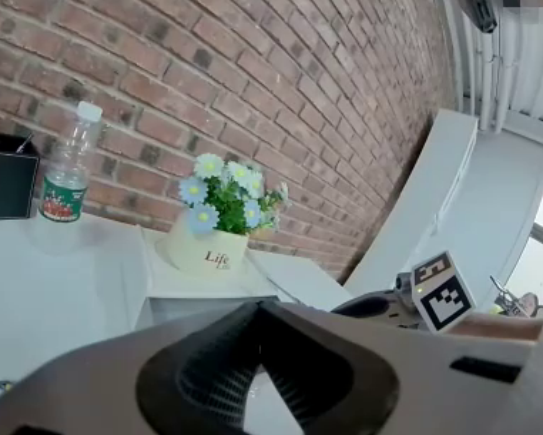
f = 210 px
Give me the range from the camera to point x=385, y=194. Report lengths in inches. Number only.
Answer:
49.4
Let me know how far beyond point x=54, y=240 point x=365, y=295 sits along the viewing direction. Report lengths in inches. Number only.
Answer:
4.4
Report the point-to-point distance between point x=359, y=224 and point x=365, y=295. Report lengths in inches. Number only.
Answer:
37.5
So how far away from us is point x=442, y=190 in this picture (inches)? Number only.
Answer:
42.6
I need the actual distance from point x=442, y=190 to point x=385, y=194, not the on-screen one. Report lengths in inches. Number only.
Answer:
13.4
distance camera point x=97, y=119
Report lengths in inches. Number only.
Answer:
8.4
